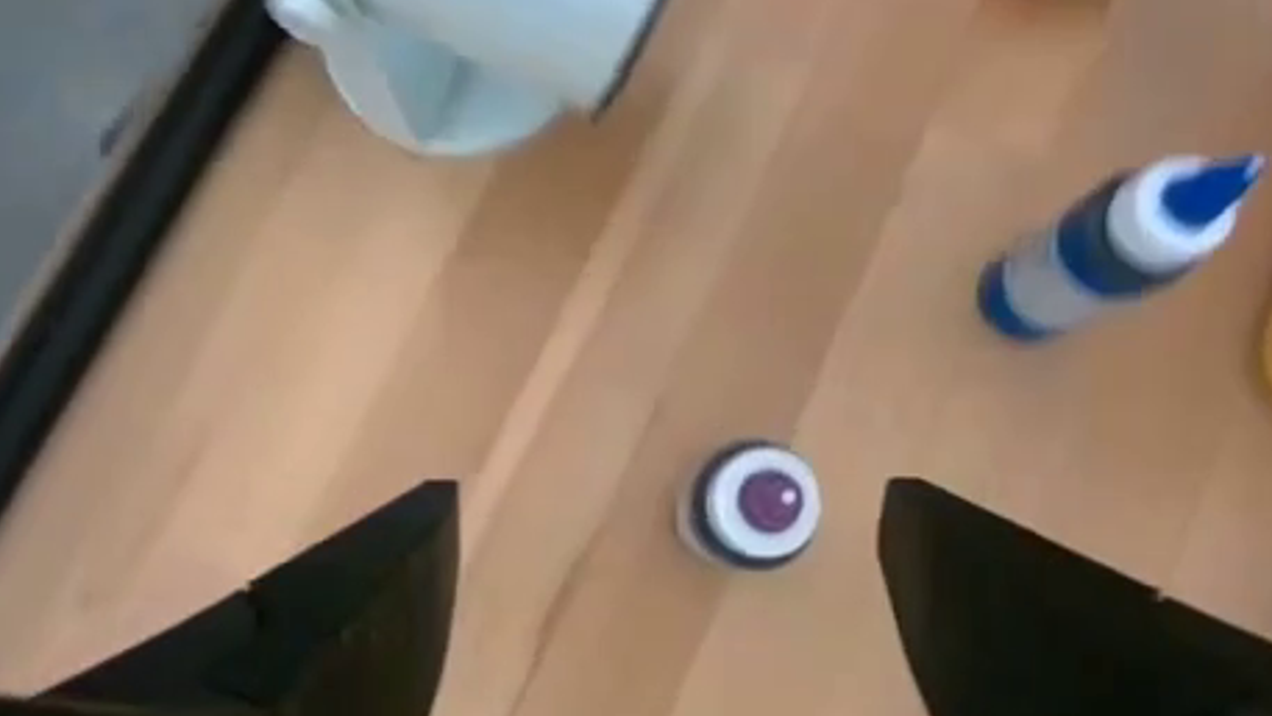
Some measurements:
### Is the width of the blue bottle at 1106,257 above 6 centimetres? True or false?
False.

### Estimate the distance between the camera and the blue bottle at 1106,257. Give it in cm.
About 25.6 centimetres.

